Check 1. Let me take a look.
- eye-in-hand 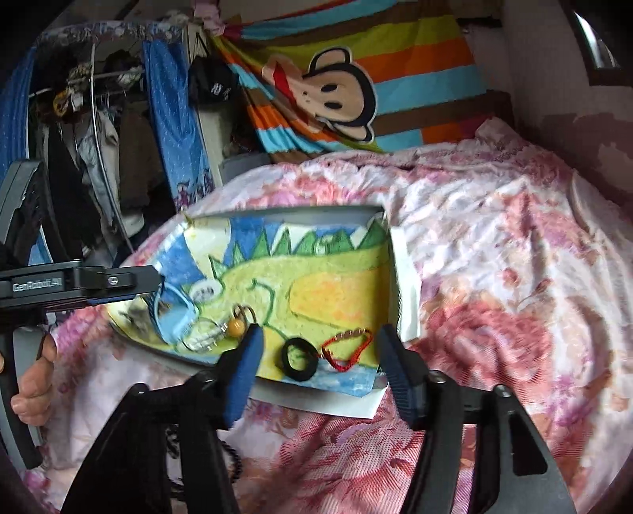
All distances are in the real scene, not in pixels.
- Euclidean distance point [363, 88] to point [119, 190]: 55.6 in.
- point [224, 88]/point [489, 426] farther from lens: Point [224, 88].
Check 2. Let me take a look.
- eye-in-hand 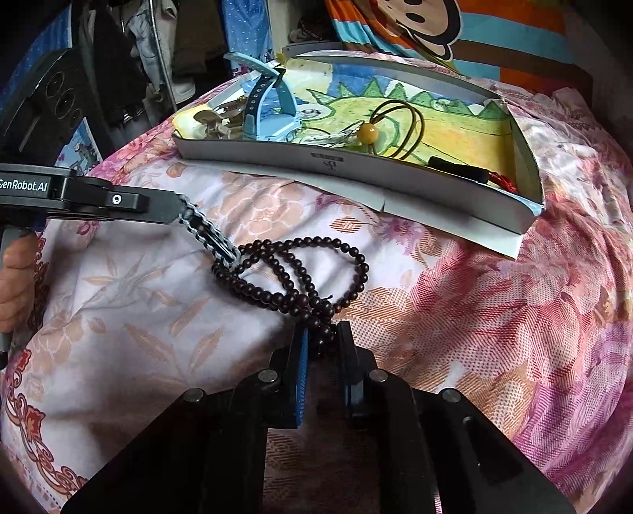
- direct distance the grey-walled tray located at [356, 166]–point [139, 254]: 7.0 in.
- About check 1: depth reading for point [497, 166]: 29.3 in.
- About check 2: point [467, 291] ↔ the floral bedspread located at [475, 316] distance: 0.9 in.
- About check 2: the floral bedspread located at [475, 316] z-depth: 3.9 in.
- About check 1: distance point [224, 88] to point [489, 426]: 59.8 in.
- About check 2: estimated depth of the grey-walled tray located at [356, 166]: 6.2 in.
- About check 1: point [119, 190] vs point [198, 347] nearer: Point [198, 347].
